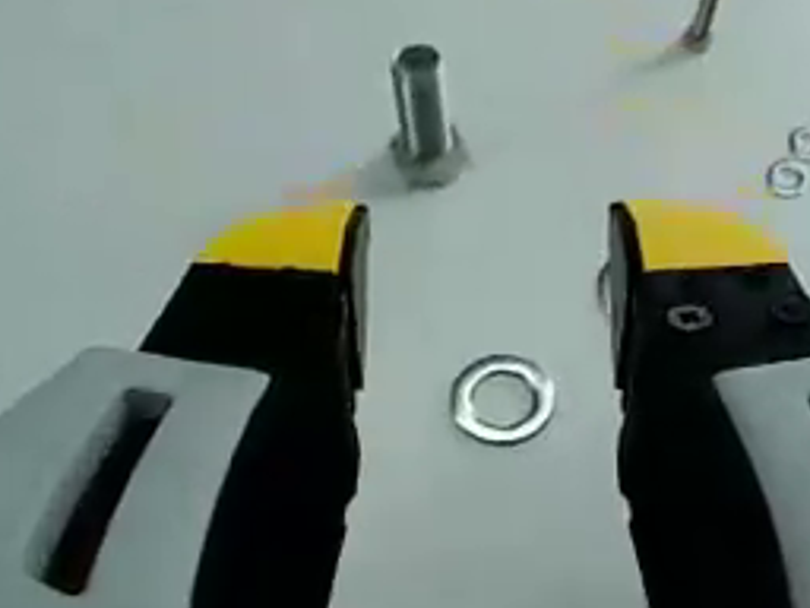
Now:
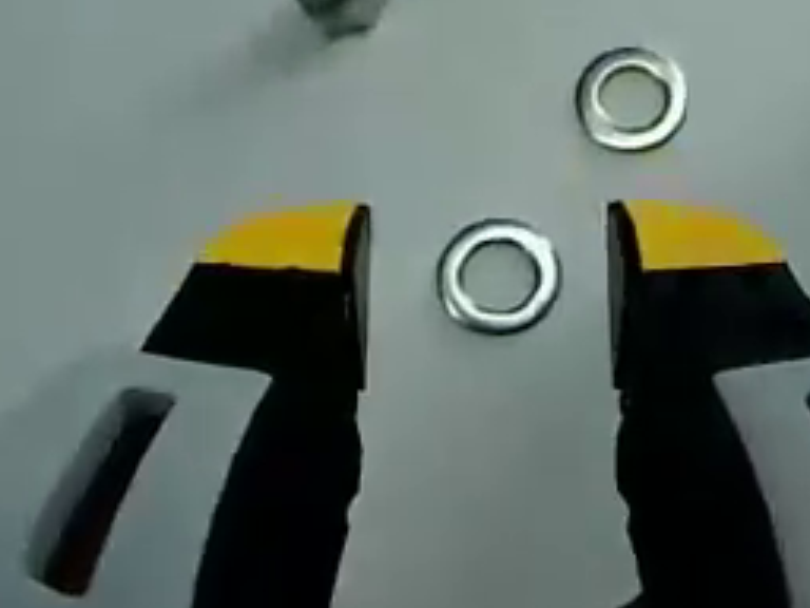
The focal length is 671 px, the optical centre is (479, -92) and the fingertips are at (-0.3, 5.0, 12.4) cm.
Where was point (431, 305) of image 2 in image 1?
[444, 417]
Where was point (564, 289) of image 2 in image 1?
[558, 416]
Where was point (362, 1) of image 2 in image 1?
[444, 163]
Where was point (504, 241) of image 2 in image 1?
[512, 373]
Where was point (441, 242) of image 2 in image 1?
[457, 368]
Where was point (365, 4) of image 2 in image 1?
[446, 166]
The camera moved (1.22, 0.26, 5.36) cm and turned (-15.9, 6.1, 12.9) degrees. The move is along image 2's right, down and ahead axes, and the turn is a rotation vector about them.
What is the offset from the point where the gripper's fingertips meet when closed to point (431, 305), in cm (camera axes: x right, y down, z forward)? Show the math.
Same point in image 1: (444, 417)
Lens distortion: too large to triangulate
Depth ≈ 17.4 cm
Right of the camera ≈ -1.4 cm
Down from the camera ≈ 11.8 cm
From the fingertips = (right, down, depth) − fingertips = (-1.4, 11.8, 17.4) − (-0.3, 5.0, 12.4) = (-1.1, 6.8, 5.0) cm
Between the fingers? no
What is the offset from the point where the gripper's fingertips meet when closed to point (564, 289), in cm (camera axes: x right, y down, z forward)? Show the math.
Same point in image 1: (558, 416)
Lens distortion: too large to triangulate
Depth ≈ 17.3 cm
Right of the camera ≈ 2.5 cm
Down from the camera ≈ 11.2 cm
From the fingertips = (right, down, depth) − fingertips = (2.5, 11.2, 17.3) − (-0.3, 5.0, 12.4) = (2.8, 6.2, 4.9) cm
Between the fingers? no
